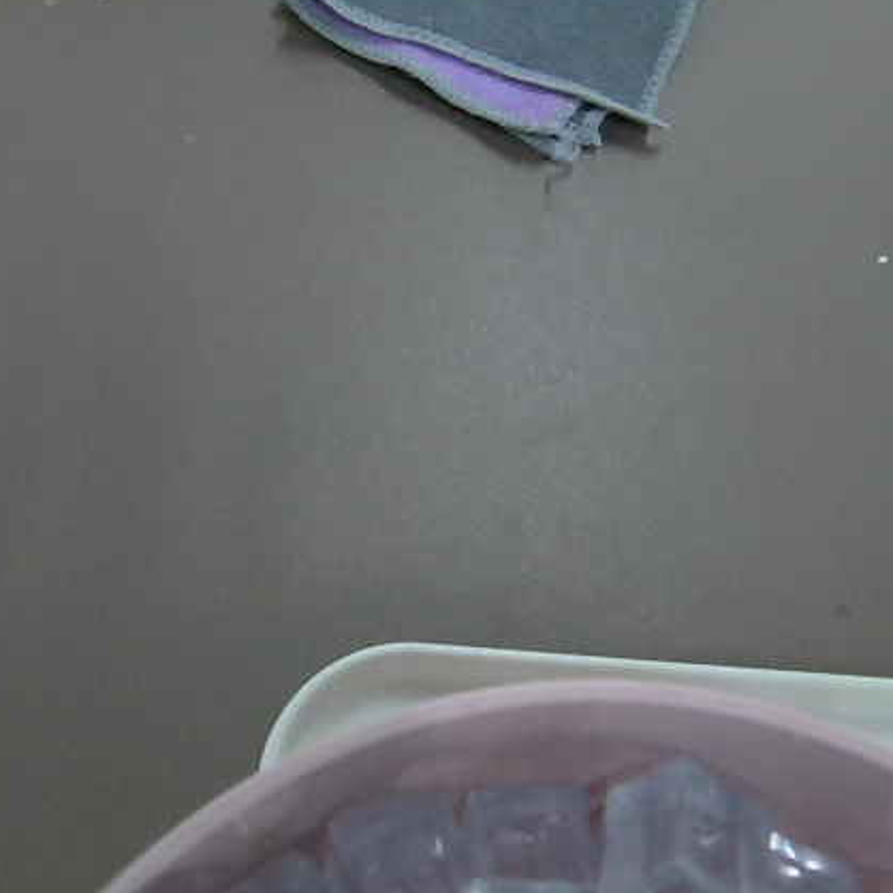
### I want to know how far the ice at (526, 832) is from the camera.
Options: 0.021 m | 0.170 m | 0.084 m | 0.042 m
0.170 m

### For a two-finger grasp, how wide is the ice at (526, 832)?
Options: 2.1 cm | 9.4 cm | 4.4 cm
2.1 cm

